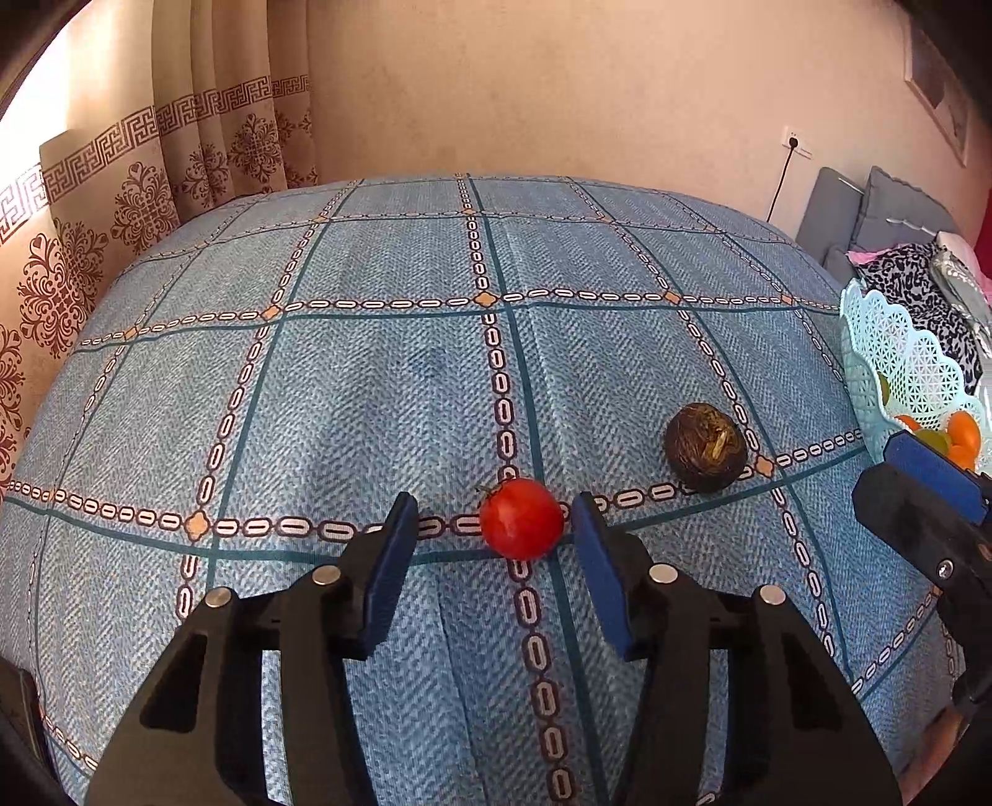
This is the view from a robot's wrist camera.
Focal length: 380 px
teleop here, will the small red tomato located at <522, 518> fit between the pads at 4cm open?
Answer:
Yes.
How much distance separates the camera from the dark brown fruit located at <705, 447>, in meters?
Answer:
0.132m.
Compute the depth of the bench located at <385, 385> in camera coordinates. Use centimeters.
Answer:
16.7cm.
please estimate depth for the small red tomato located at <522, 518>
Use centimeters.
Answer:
11.2cm.
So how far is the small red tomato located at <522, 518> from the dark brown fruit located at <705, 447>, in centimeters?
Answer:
7.9cm.
